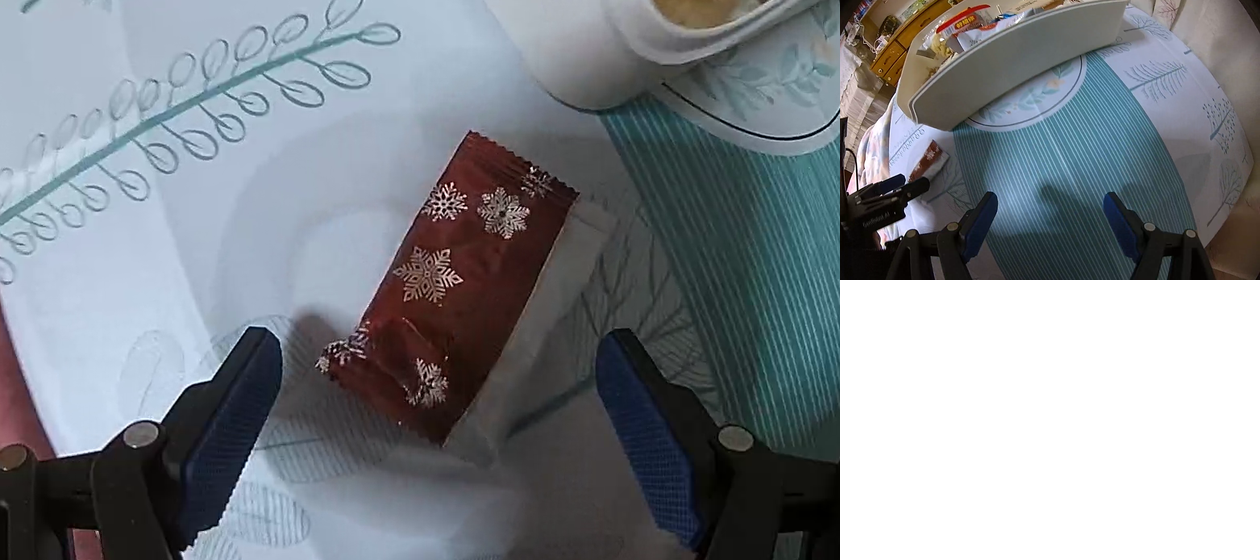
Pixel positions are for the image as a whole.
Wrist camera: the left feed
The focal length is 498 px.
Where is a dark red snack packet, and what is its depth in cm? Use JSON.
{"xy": [461, 297], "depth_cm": 12.6}
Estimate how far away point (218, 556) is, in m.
0.114
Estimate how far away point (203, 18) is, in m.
0.146
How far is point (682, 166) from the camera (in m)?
0.156
